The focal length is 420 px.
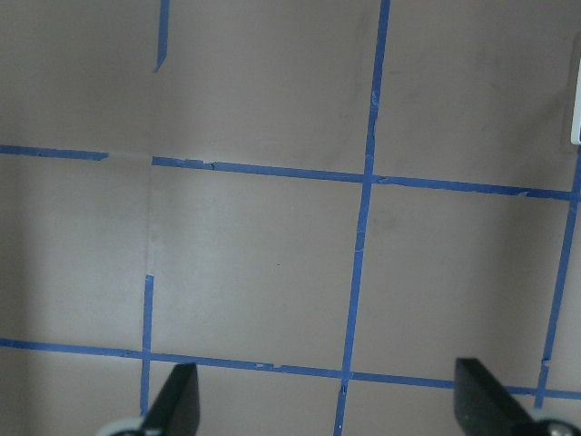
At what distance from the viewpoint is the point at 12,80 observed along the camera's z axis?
1.582 ft

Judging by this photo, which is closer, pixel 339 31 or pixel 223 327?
pixel 339 31

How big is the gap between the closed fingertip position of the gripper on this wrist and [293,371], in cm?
37.8

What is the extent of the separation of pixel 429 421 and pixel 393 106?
38.1 cm

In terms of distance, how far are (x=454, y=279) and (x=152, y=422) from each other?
44.7 centimetres

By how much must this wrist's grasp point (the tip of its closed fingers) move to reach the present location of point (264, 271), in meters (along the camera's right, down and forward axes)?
(-0.045, 0.005, 0.341)

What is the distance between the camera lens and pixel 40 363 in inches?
20.66

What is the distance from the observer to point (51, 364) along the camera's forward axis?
0.53 m

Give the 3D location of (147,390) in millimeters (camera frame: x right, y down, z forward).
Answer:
(-180, 214, 525)

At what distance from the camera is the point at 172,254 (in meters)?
0.50

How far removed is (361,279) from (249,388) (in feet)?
0.64

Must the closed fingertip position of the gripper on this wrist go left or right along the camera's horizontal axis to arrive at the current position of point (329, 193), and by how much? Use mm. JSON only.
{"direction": "right", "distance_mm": 31}

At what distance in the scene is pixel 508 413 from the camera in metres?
0.11

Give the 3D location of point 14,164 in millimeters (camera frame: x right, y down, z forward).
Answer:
(-326, -63, 494)

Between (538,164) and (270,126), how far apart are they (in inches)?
12.05

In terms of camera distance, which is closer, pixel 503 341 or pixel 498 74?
pixel 498 74

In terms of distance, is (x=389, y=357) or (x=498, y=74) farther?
(x=389, y=357)

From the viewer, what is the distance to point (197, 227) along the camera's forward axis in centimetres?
49.7

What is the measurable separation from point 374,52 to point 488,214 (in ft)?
0.74

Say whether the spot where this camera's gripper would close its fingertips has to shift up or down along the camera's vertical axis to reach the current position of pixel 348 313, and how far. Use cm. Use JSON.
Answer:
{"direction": "down", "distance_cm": 5.7}

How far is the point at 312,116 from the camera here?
0.48 m

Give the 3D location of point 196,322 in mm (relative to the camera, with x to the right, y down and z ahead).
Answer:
(-116, 126, 512)

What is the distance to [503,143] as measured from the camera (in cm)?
47.5

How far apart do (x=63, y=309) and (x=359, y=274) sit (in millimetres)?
362

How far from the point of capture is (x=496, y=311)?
0.50 meters
